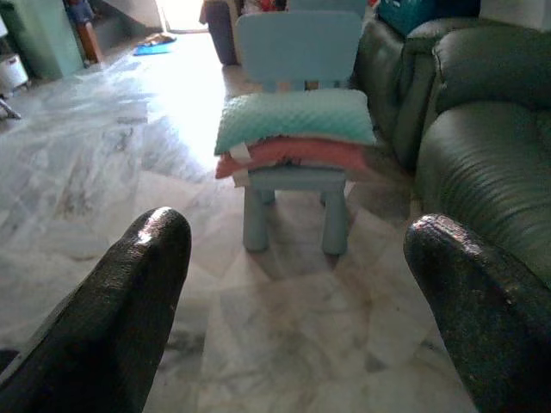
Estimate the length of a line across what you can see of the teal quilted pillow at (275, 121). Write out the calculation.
True span ≈ 40.4 cm
Opposite edges: (219, 125), (368, 115)
Span in pixels = √((368 − 219)² + (125 − 115)²) = 149 px
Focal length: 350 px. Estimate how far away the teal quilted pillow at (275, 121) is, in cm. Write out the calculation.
Distance = focal length × true span ÷ span in pixels = 350 × 40.4 ÷ 149 = 94.9 cm
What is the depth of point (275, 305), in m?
1.01
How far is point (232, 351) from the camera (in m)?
0.91
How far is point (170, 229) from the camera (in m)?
0.09
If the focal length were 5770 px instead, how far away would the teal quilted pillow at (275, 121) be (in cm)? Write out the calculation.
Distance = focal length × true span ÷ span in pixels = 5770 × 40.4 ÷ 149 = 1564.5 cm
